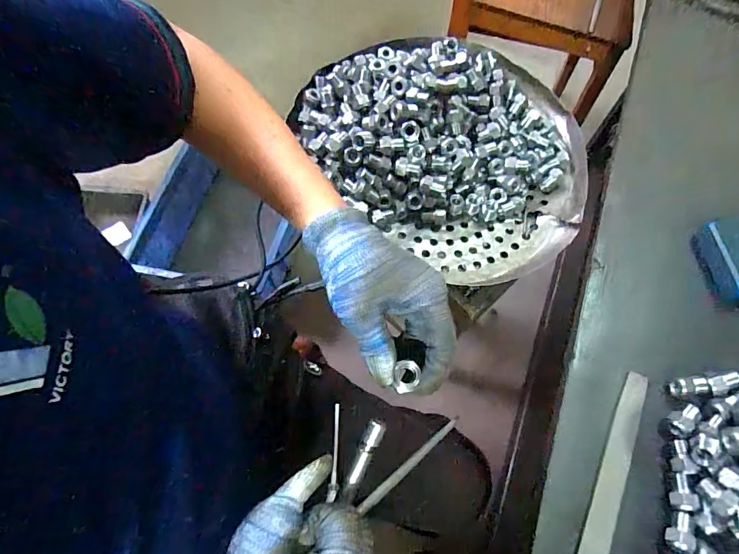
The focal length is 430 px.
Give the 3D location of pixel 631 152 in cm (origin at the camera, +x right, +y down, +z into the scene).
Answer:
(57.6, -27.4, 89.1)

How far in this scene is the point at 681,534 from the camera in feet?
1.091

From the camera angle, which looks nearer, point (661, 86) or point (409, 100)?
point (409, 100)

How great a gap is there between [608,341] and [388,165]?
31.2 centimetres

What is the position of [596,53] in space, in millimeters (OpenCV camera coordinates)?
(476, -469, 856)

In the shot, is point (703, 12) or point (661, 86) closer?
point (703, 12)

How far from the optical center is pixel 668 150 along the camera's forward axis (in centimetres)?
85.6

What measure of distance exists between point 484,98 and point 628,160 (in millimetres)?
543

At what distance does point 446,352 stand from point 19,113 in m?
0.254

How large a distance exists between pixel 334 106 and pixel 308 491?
447 mm

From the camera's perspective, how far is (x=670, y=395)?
0.397 m

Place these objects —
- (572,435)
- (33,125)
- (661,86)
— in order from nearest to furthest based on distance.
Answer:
(33,125) → (572,435) → (661,86)

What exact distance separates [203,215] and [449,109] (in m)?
0.836

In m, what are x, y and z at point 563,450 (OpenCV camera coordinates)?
(0.183, 0.163, 0.387)

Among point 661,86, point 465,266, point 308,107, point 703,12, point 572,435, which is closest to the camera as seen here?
point 572,435

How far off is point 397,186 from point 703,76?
26.92 inches

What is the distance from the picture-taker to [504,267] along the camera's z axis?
50.6 centimetres

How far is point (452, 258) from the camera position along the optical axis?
0.516 m

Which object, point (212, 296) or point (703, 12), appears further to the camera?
point (703, 12)

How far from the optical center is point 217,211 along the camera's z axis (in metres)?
1.168

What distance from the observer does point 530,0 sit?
112.7 cm

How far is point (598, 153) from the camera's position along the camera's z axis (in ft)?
2.416

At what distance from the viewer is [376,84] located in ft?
1.755
